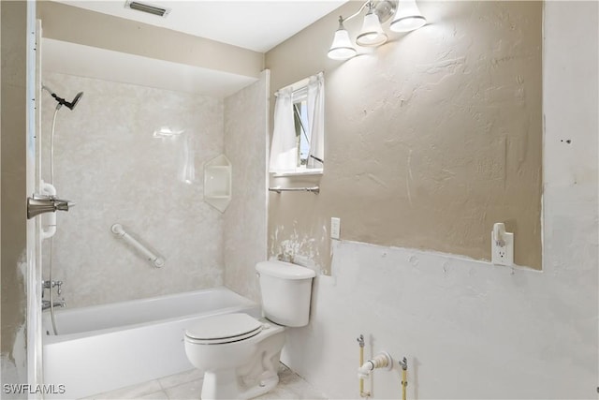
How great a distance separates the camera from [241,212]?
131 inches

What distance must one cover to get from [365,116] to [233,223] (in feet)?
6.04

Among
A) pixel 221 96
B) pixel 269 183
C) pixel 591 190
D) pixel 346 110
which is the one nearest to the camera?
pixel 591 190

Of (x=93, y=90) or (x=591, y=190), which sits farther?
(x=93, y=90)

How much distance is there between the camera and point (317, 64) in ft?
7.95

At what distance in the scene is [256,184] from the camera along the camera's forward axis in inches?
120

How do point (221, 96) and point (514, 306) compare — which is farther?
point (221, 96)

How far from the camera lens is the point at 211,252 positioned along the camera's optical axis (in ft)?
11.7

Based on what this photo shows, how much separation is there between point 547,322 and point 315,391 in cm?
155

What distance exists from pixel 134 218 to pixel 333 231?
6.21 feet

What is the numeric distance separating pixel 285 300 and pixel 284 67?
65.4 inches

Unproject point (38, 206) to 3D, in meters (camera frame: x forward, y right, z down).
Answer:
(0.64, -0.45, 0.01)

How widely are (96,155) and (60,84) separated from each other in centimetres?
58

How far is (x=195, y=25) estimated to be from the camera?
8.41 feet

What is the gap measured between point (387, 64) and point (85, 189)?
2.51m

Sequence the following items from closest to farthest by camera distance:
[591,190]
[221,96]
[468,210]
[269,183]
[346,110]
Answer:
[591,190] → [468,210] → [346,110] → [269,183] → [221,96]

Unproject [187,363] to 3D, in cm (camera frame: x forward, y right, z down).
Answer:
(261, -79, 115)

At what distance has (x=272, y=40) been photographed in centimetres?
278

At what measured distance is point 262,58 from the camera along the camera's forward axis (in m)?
3.02

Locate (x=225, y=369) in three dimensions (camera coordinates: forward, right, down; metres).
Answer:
(2.19, -0.44, 1.00)

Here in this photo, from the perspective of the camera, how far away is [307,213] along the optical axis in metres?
2.50

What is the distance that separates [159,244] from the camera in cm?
333

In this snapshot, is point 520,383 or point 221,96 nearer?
point 520,383
